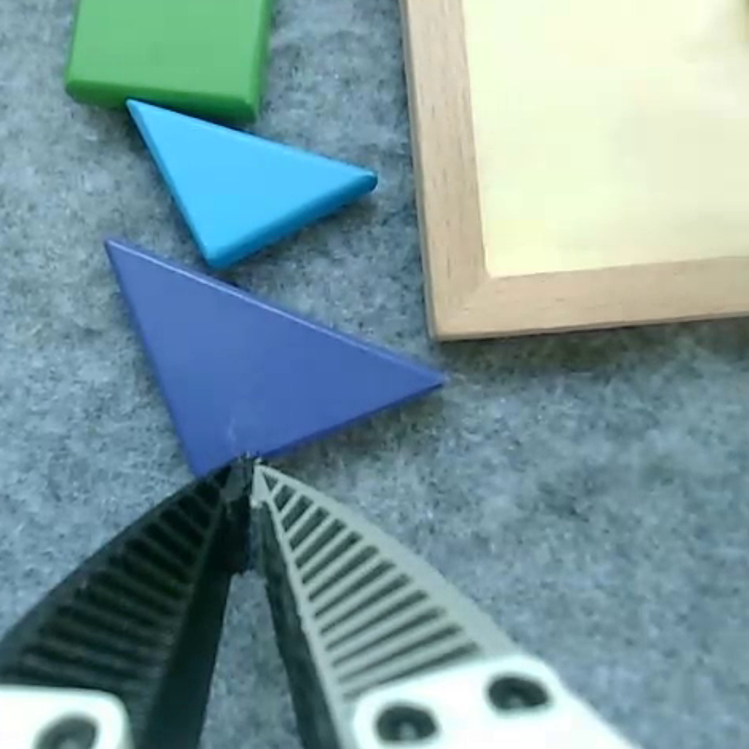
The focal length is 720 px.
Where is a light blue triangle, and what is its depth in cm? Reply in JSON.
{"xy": [243, 190], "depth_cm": 12.7}
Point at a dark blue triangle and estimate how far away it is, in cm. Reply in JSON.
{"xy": [258, 365], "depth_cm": 12.4}
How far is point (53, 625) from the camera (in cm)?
8.8
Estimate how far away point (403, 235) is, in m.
0.13
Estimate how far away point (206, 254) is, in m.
0.13
